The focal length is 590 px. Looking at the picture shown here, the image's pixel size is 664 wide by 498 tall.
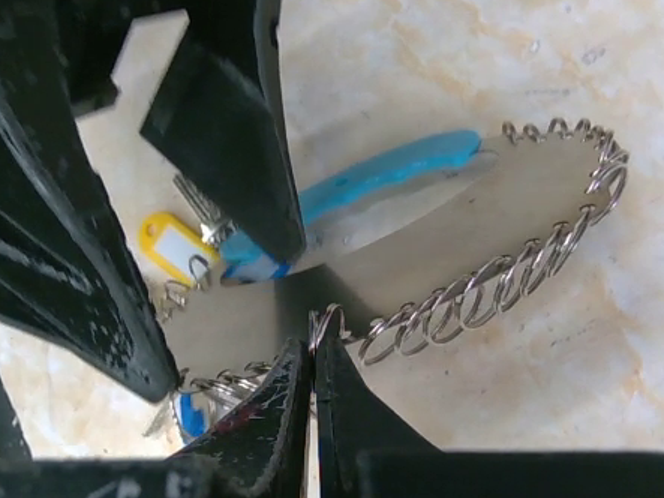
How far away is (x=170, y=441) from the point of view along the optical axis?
10.15 inches

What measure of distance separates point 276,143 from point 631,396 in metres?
0.171

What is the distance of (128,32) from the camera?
19.0 centimetres

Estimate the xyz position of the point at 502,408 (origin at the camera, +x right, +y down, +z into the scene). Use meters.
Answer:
(0.070, 0.066, 0.238)

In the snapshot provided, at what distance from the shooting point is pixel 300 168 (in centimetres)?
27.0

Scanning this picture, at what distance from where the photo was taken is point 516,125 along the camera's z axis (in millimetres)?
258

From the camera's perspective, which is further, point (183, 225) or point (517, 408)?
point (183, 225)

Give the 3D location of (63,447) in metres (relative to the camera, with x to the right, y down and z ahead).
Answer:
(-0.123, 0.091, 0.266)

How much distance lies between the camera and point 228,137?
0.206 m

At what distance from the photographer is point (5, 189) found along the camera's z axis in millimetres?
134

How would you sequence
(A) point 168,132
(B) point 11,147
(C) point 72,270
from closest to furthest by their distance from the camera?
(B) point 11,147
(C) point 72,270
(A) point 168,132

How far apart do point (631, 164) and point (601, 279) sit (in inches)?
2.01

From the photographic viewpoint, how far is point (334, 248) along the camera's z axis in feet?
0.858

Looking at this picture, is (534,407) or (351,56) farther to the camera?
(351,56)

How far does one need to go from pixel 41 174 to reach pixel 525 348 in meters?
0.194

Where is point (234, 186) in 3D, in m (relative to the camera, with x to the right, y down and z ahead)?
(-0.035, -0.022, 0.214)

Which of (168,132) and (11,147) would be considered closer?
(11,147)

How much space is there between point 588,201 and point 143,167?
0.650 ft

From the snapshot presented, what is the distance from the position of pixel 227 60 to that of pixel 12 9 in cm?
9.4

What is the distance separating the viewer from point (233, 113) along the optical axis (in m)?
0.201

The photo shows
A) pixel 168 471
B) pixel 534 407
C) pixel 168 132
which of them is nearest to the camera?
pixel 168 471

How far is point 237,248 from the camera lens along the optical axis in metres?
0.265

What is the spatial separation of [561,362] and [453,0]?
16.8cm
